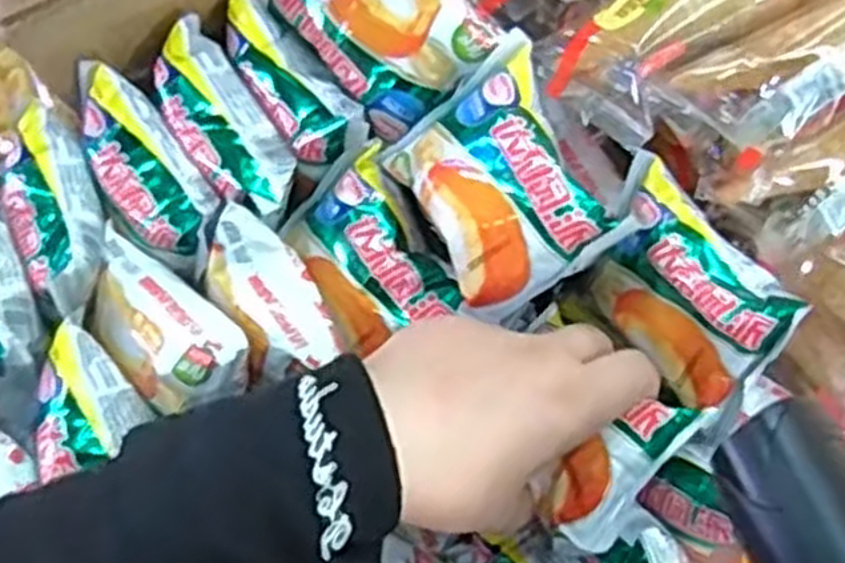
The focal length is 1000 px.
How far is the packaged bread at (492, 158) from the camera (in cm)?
38.6
